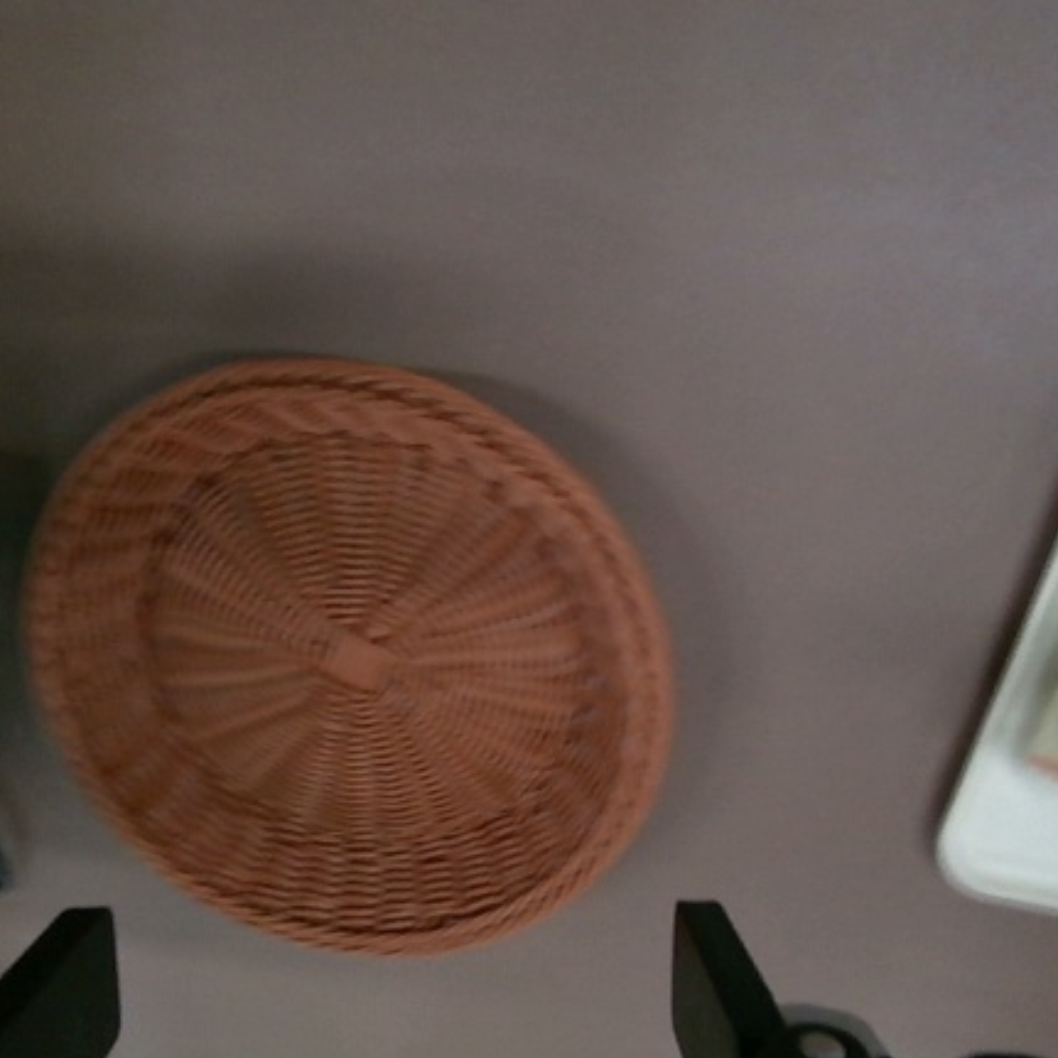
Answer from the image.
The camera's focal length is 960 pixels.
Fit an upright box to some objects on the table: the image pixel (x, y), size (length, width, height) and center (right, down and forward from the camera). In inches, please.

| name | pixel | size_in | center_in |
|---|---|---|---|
| brown wicker basket | [347, 654] | [11.1, 11.0, 2.4] | [-3.2, 2.5, 17.4] |

